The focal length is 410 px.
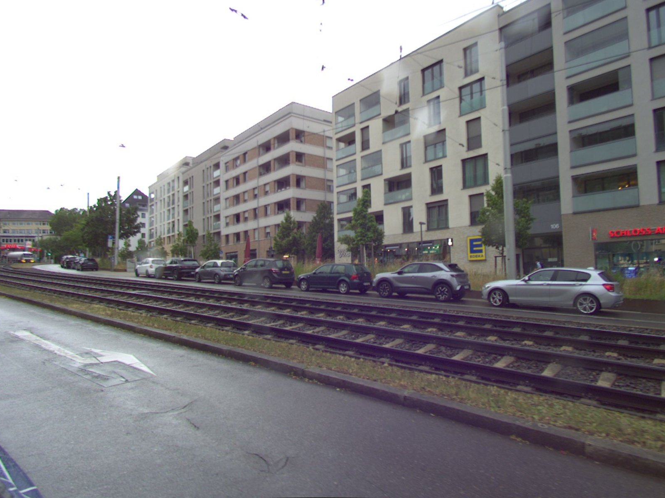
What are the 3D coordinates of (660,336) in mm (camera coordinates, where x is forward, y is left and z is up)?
(8046, -6231, -1628)

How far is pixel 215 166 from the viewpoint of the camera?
70.7 m

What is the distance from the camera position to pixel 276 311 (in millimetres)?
12110

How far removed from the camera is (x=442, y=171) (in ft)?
112

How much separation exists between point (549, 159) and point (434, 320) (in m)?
22.1

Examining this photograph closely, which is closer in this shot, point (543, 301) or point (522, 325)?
point (522, 325)

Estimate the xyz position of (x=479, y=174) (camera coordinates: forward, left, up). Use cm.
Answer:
(3197, -1119, 556)

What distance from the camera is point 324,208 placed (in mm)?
50396

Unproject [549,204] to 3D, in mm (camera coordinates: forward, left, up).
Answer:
(27754, -14295, 2881)

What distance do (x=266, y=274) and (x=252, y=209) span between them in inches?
1527

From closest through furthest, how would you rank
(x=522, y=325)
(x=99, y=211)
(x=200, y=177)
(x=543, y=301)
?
1. (x=522, y=325)
2. (x=543, y=301)
3. (x=99, y=211)
4. (x=200, y=177)

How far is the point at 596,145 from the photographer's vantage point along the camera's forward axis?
25.6 metres

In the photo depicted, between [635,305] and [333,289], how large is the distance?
11.5m

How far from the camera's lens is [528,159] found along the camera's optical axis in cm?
3329

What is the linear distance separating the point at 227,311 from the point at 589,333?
340 inches

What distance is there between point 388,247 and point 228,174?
36.7 metres

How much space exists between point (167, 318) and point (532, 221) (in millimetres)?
19193

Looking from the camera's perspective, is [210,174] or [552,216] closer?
[552,216]

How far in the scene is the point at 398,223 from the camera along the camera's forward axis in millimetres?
37700

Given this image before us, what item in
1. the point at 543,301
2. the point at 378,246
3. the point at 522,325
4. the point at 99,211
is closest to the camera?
the point at 522,325

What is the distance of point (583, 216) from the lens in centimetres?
2603

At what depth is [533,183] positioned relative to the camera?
28.6 m

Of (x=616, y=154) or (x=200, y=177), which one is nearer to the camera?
(x=616, y=154)
